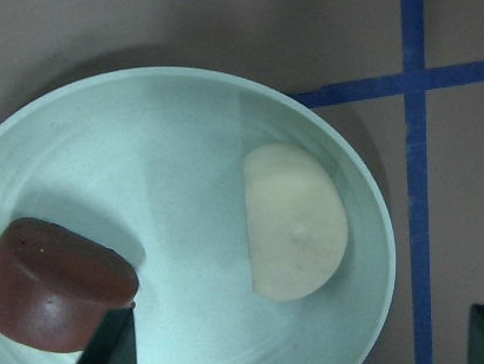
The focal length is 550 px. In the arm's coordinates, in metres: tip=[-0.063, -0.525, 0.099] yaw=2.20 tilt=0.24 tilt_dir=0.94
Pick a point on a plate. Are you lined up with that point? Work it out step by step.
Plate: pixel (125, 157)
Where the gripper would land: (275, 217)
Offset right in the picture ≈ -0.063 m
Offset up in the picture ≈ 0.014 m
Picture right, in the arm's axes = (cos(yaw), sin(yaw)) = (cos(2.20), sin(2.20)) = (-0.589, 0.808)
Picture up, in the arm's axes = (-sin(yaw), cos(yaw)) = (-0.808, -0.589)
Move = offset right · picture right + offset up · picture up = -0.063 · (-0.589, 0.808) + 0.014 · (-0.808, -0.589) = (0.026, -0.059) m
New position = tip + move = (-0.063, -0.525) + (0.026, -0.059) = (-0.037, -0.584) m
Distance to move = √(0.026² + (-0.059)²) = 0.064 m
Lined up (within 0.02 m)? 0.064 ≥ 0.02, so no
